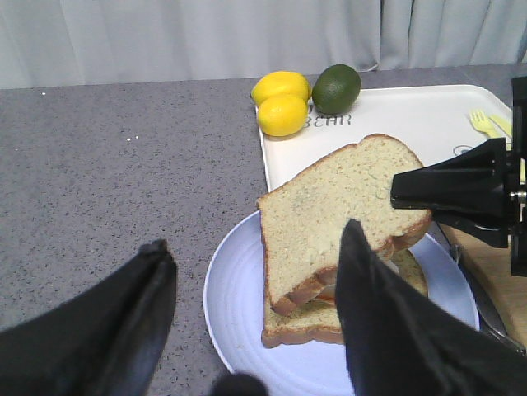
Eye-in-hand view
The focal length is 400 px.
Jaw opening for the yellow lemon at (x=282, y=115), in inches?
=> 2.6 in
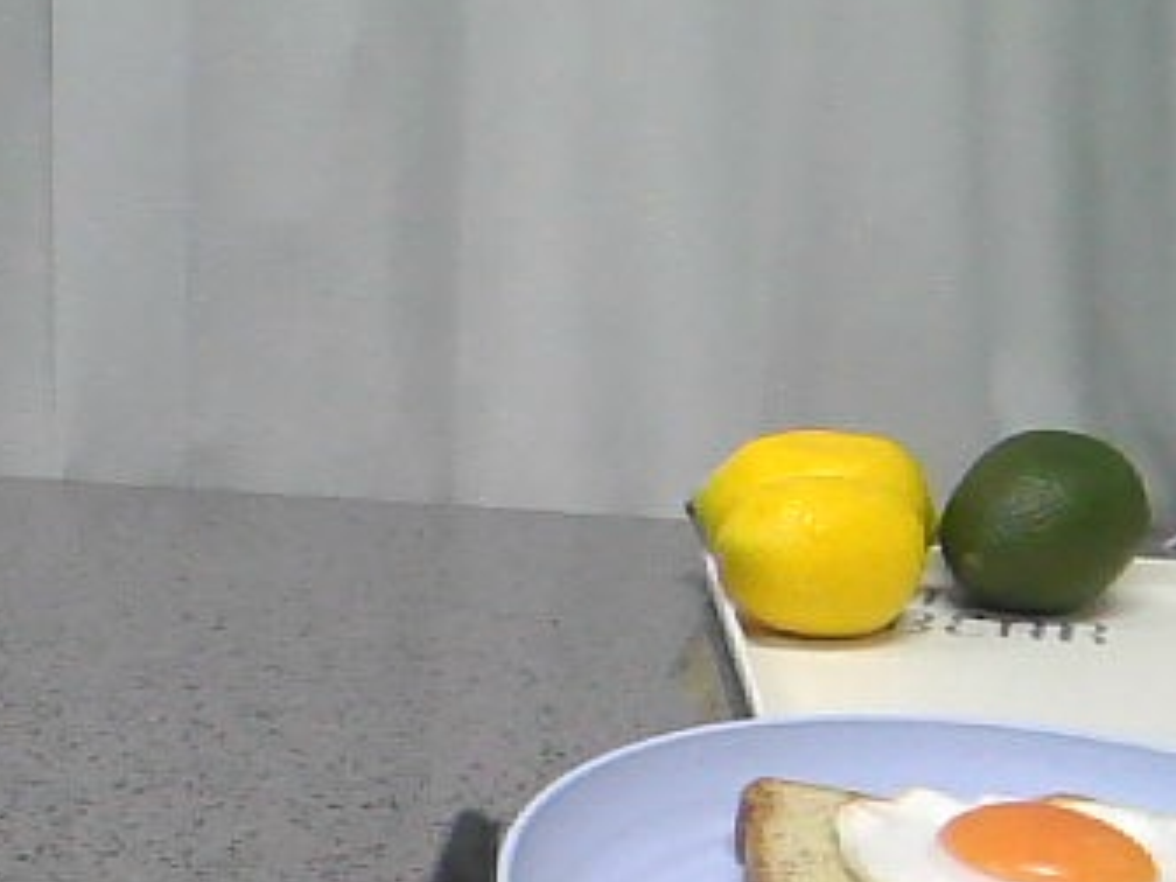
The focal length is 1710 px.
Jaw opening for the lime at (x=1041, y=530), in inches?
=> 3.0 in
